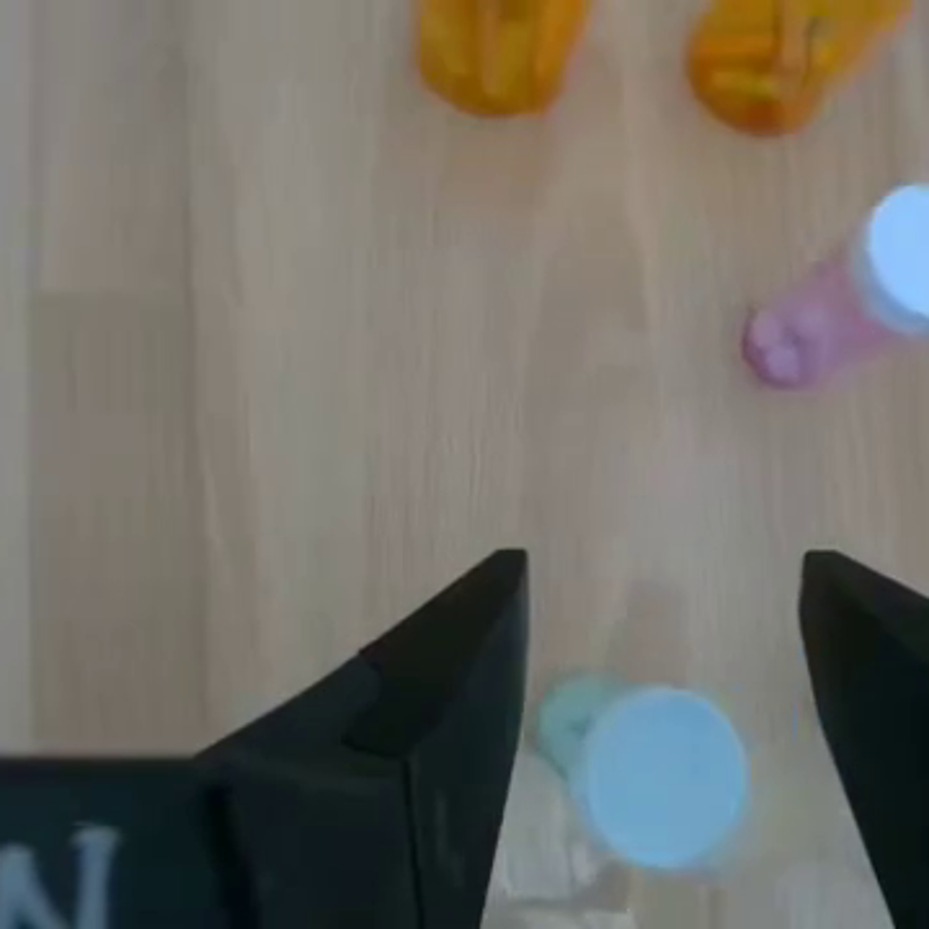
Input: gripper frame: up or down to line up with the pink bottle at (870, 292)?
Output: The gripper should go up.
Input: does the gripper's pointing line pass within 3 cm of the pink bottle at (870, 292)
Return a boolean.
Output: False
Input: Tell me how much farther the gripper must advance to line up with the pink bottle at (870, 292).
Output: Roughly 5.9 cm.
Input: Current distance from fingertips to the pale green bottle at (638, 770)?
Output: Looks like 2.9 cm.
